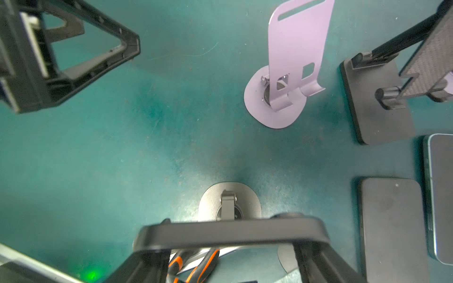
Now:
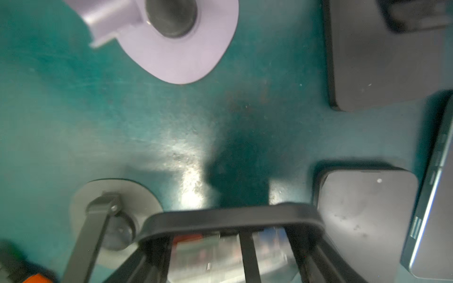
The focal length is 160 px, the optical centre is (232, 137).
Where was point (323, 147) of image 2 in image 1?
[358, 165]
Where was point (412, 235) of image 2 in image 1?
[429, 228]
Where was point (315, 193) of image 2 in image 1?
[358, 195]
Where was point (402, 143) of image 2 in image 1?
[405, 164]
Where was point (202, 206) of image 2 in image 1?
[285, 203]
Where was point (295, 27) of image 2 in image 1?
[335, 104]
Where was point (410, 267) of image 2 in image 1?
[436, 253]
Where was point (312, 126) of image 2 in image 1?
[350, 153]
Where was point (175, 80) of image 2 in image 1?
[273, 126]
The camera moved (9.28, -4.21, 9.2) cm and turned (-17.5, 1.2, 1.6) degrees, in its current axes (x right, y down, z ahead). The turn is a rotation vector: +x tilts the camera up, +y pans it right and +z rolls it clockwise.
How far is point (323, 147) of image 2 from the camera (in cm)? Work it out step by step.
Match in image 1: (358, 165)
Lens distortion: small
Without the rotation = (358, 165) rotated by (17.5, -1.2, -1.6) degrees = (352, 112)
Disparity in y = 112 - 147 = -35 px
Pixels from centre = 112 - 137 = -25 px
Depth = (focal length * move down - pixels from centre * move ahead) / disparity = (160 * (-4.21) - (-25) * 9.2) / (-35) = (-673.6 - (-230)) / (-35) = -443.6 / (-35) = 12.7 cm
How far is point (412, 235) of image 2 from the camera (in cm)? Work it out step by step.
Match in image 1: (429, 228)
Lens distortion: small
Without the rotation = (429, 228) rotated by (17.5, -1.2, -1.6) degrees = (402, 166)
Disparity in y = 166 - 235 = -69 px
Pixels from centre = 166 - 137 = 29 px
Depth = (focal length * move down - pixels from centre * move ahead) / disparity = (160 * (-4.21) - 29 * 9.2) / (-69) = (-673.6 - 266.8) / (-69) = -940.4 / (-69) = 13.6 cm
